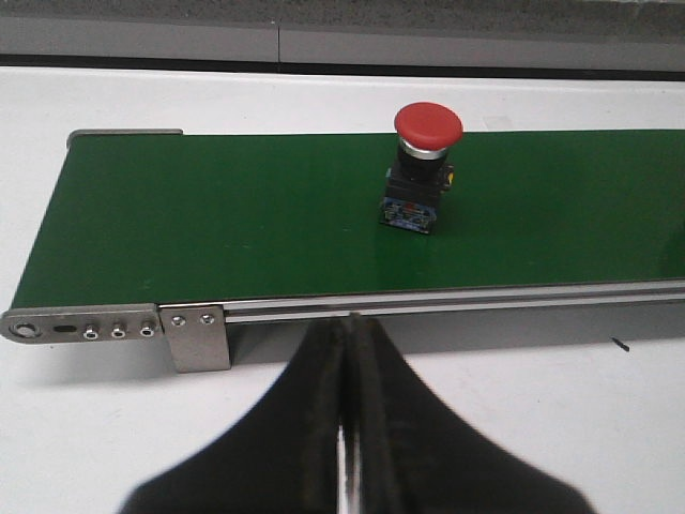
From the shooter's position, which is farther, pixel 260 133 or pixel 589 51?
pixel 589 51

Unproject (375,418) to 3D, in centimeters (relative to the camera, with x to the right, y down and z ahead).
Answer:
(0.5, 2.8, 7.9)

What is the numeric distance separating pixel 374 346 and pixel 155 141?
12.63 inches

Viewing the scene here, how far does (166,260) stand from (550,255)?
23.2 cm

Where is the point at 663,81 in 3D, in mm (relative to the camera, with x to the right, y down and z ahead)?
(383, -181, 633)

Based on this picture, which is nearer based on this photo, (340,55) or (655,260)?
(655,260)

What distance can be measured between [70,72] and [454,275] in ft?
1.526

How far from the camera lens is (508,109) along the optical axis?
1.863 feet

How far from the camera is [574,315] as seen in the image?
0.386 m

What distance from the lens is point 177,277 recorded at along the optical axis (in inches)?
11.67

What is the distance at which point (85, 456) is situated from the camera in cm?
29.5

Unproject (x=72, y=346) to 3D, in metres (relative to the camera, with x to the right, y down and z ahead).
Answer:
(-0.174, 0.073, 0.339)

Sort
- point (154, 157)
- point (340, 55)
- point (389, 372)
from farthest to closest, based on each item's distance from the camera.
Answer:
point (340, 55), point (154, 157), point (389, 372)

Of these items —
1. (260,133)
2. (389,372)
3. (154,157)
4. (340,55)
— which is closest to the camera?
(389,372)

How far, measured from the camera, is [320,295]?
29.6 centimetres

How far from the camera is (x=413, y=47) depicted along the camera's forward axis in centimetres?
57.9

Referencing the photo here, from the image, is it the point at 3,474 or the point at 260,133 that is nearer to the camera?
the point at 3,474

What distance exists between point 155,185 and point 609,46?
1.717 ft

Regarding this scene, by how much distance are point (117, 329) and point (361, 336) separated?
217mm

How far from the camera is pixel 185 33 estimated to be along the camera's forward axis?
54.7 cm

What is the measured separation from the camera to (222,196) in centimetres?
34.5

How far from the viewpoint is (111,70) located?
1.834ft

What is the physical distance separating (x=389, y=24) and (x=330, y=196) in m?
0.288
